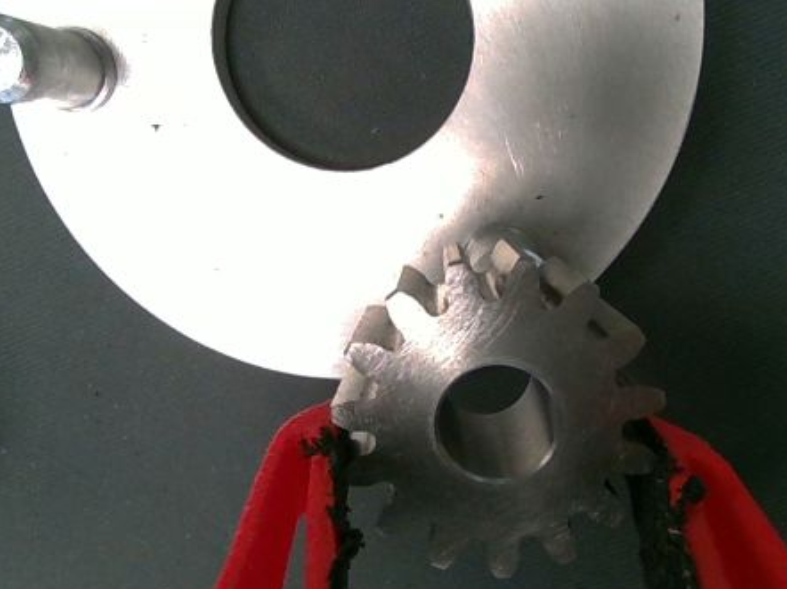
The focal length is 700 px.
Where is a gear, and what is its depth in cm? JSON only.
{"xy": [503, 424], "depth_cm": 9.8}
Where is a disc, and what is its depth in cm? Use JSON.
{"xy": [588, 61], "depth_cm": 12.9}
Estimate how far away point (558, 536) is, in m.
0.088
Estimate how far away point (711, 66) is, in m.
0.134
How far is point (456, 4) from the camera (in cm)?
13.4
